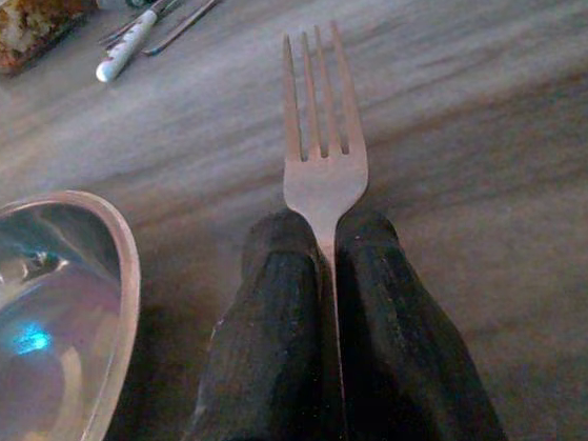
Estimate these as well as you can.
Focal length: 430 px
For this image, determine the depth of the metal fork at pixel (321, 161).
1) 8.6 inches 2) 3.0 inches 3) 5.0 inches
3)
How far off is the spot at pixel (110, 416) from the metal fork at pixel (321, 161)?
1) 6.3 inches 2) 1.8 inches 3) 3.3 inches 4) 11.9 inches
3)
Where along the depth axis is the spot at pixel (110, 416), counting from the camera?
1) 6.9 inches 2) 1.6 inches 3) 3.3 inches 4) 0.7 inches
3)
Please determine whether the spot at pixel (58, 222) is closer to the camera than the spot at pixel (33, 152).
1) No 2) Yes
2)
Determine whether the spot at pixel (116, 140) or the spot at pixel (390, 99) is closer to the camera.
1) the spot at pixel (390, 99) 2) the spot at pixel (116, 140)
1)
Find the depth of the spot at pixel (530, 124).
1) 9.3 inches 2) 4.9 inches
2)
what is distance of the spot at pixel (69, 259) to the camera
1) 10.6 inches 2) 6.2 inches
2)
